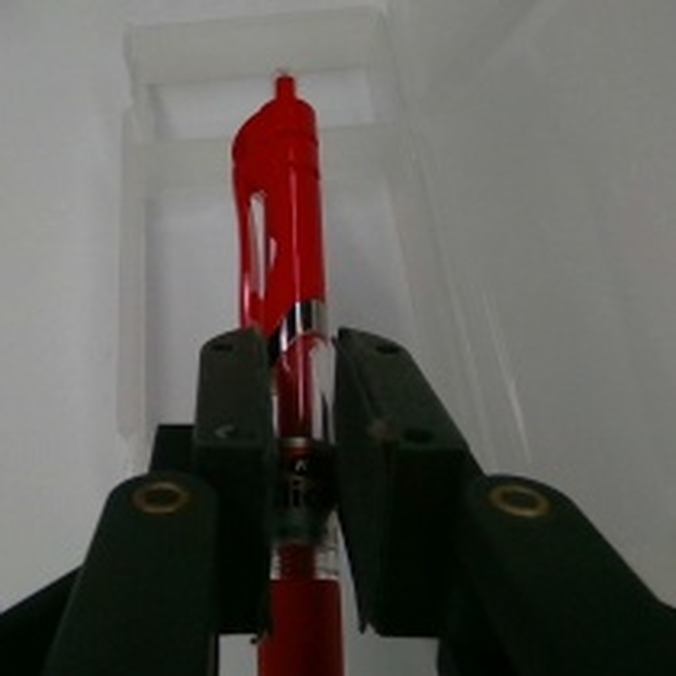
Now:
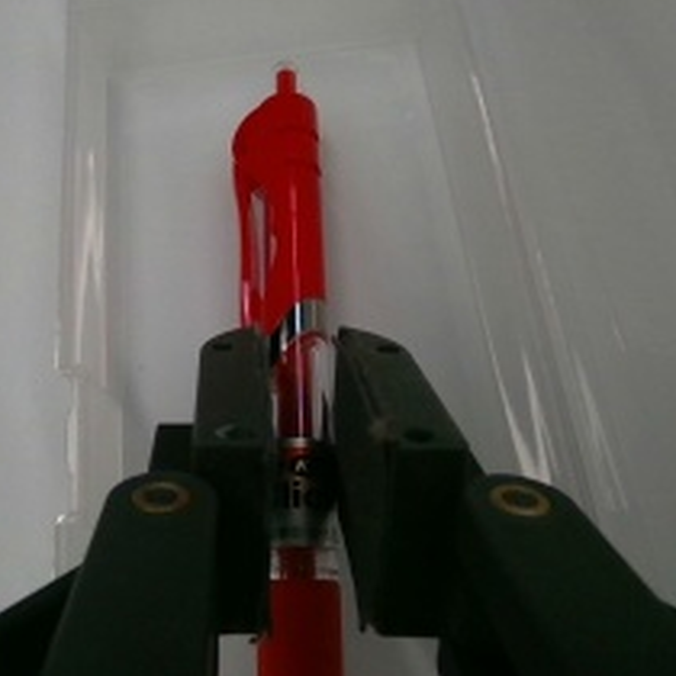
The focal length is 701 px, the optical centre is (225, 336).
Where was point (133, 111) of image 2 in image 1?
[167, 225]
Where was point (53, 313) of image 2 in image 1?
[104, 385]
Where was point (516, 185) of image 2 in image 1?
[461, 296]
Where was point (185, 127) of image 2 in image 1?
[207, 240]
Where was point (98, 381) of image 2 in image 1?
[140, 439]
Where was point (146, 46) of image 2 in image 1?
[177, 173]
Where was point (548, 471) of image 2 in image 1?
hidden
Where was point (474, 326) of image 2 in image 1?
hidden
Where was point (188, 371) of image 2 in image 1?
hidden
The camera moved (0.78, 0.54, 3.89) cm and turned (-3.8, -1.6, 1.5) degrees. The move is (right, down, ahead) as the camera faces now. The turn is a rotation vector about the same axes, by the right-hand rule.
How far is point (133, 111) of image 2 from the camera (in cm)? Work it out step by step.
Same point in image 1: (167, 225)
Lens distortion: small
Corrected for the turn = (167, 225) rotated by (3.8, 1.6, -1.5) degrees = (183, 178)
Shift in y = 178 − 111 = 67 px
Pixels from centre = 178 − 336 = -158 px
Depth = (focal length × move down − pixels from centre × move ahead) / shift = (701 × 0.54 − (-158) × 3.89) / 67 = (378.54 − (-614.62)) / 67 = 993.16 / 67 = 14.8 cm
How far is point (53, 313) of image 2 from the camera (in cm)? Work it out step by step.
Same point in image 1: (104, 385)
Lens distortion: small
Corrected for the turn = (104, 385) rotated by (3.8, 1.6, -1.5) degrees = (125, 341)
Shift in x = 125 − 53 = 72 px
Pixels from centre = 125 − 225 = -100 px
Depth = (focal length × move right − pixels from centre × move ahead) / shift = (701 × 0.78 − (-100) × 3.89) / 72 = (546.78 − (-389)) / 72 = 935.78 / 72 = 13.0 cm
